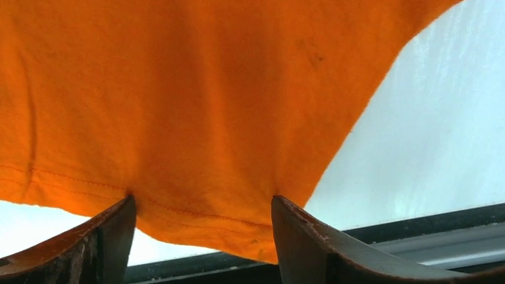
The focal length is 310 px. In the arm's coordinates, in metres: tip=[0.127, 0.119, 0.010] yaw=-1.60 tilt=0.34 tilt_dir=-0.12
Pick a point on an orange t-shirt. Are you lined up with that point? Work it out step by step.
Orange t-shirt: at (177, 94)
Where the gripper would land: (202, 200)
Error right in the image ≈ -0.010 m
Error up in the image ≈ 0.054 m
Image right, in the arm's axes = (cos(yaw), sin(yaw)) = (cos(-1.60), sin(-1.60)) = (-0.029, -1.000)
Image up, in the arm's axes = (-sin(yaw), cos(yaw)) = (1.000, -0.029)
Move = error right × image right + error up × image up = -0.010 × (-0.029, -1.000) + 0.054 × (1.000, -0.029) = (0.054, 0.008) m
Goal = tip + move = (0.127, 0.119) + (0.054, 0.008) = (0.181, 0.127) m
Distance to move = √(0.054² + 0.008²) = 0.055 m
Lined up (within 0.02 m)? 0.055 ≥ 0.02, so no
